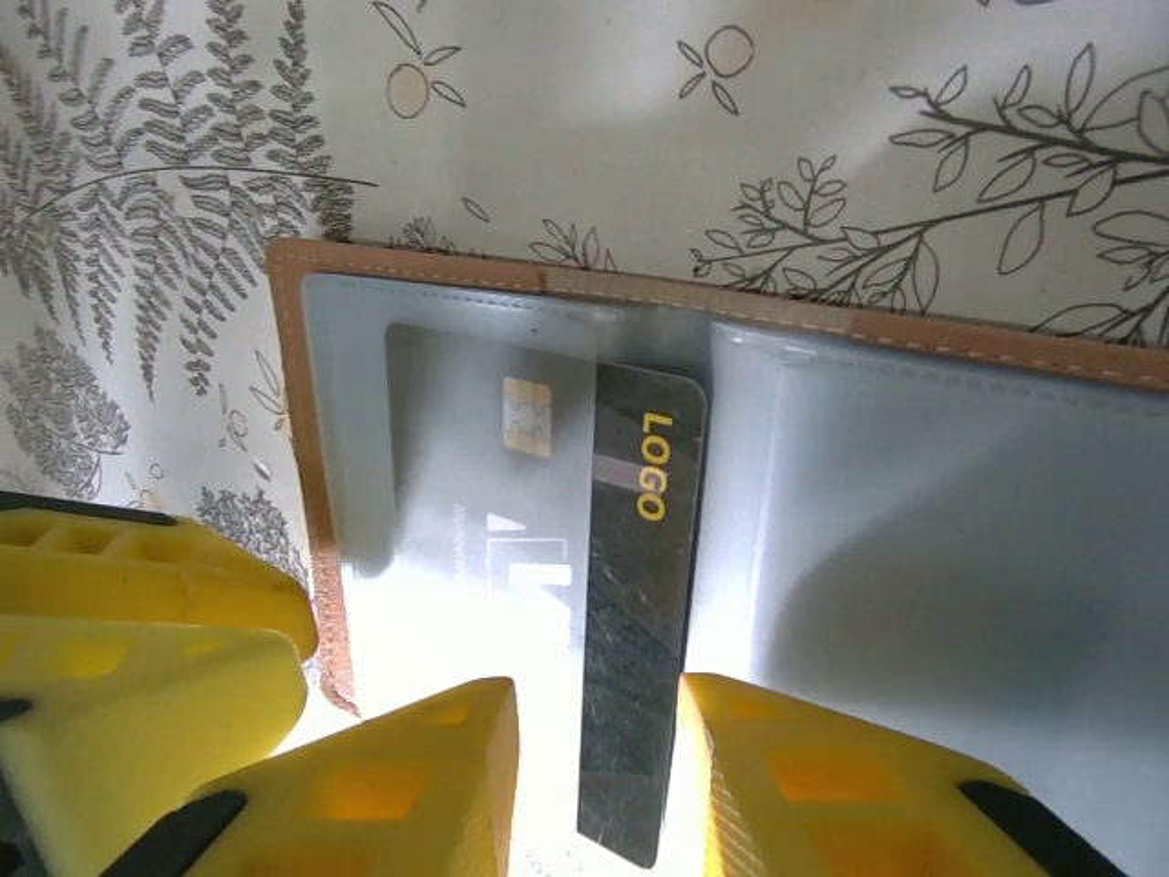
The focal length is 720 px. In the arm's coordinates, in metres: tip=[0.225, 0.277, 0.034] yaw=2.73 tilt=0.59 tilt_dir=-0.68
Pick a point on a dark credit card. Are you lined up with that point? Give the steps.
Dark credit card: pixel (651, 415)
Going straight down, the gripper lands at: (659, 645)
Gap right in the image ≈ -0.001 m
Gap up in the image ≈ 0.035 m
Image right, in the arm's axes = (cos(yaw), sin(yaw)) = (cos(2.73), sin(2.73)) = (-0.916, 0.400)
Image up, in the arm's axes = (-sin(yaw), cos(yaw)) = (-0.400, -0.916)
Move = gap right · image right + gap up · image up = -0.001 · (-0.916, 0.400) + 0.035 · (-0.400, -0.916) = (-0.013, -0.032) m
Goal = tip + move = (0.225, 0.277) + (-0.013, -0.032) = (0.212, 0.245) m
Length of the move = √((-0.013)² + (-0.032)²) = 0.035 m
Lined up (within 0.02 m)? 0.035 ≥ 0.02, so no
